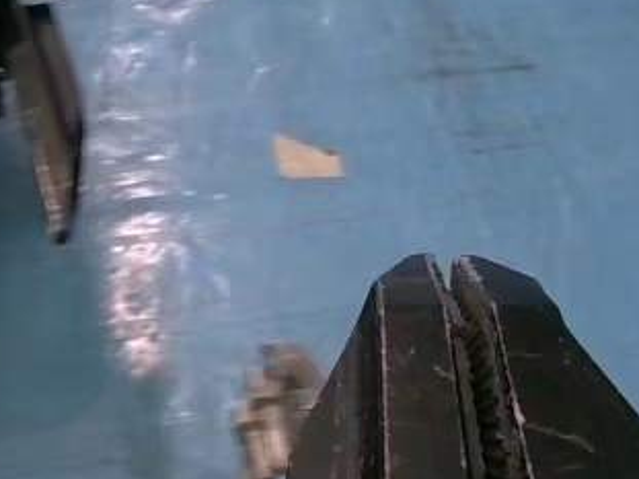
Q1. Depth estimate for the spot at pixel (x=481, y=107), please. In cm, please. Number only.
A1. 35.0

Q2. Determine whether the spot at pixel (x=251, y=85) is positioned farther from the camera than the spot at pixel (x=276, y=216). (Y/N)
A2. Y

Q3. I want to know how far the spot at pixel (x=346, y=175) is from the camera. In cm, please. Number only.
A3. 31.9

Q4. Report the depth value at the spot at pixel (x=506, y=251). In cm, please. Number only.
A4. 29.5

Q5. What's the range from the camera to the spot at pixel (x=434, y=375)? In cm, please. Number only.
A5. 7.4

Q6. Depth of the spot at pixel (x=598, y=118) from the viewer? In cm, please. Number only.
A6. 34.7

